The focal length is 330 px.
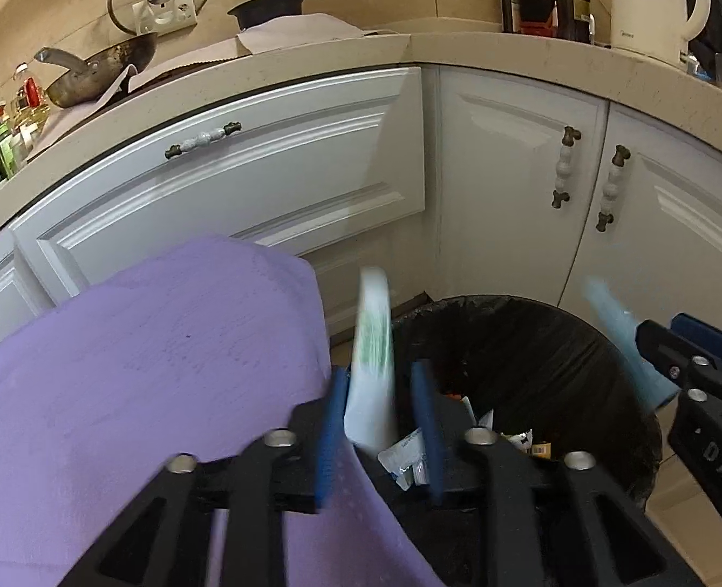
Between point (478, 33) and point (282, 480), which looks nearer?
point (282, 480)

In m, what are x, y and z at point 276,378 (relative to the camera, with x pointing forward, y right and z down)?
(0.180, -0.049, 0.048)

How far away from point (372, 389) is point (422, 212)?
0.68 metres

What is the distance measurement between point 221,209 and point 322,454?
0.51 m

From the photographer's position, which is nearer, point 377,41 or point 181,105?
point 181,105

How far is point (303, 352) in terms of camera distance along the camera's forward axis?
0.642 ft

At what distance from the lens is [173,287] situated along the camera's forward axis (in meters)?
0.26

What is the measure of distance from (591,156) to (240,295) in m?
0.43

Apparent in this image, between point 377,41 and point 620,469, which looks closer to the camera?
point 620,469

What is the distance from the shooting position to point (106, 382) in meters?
0.19

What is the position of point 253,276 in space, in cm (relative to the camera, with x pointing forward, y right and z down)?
(26.2, -8.8, -1.4)

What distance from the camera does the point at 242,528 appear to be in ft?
0.16

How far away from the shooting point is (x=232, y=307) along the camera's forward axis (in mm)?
232

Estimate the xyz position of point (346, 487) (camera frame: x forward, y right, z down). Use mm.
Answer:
(130, -7, 86)

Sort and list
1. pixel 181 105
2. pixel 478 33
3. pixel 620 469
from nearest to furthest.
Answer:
pixel 620 469, pixel 478 33, pixel 181 105

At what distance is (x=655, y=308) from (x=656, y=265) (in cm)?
6.0

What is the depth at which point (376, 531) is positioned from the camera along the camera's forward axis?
11.3cm

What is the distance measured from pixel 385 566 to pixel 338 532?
0.082 ft

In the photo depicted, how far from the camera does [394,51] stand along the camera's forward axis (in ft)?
1.57

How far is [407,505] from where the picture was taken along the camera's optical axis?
24.2 cm

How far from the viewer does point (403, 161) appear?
59.9 centimetres

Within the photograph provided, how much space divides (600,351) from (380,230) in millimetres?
561

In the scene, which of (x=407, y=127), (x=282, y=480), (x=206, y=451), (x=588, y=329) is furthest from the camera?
(x=407, y=127)
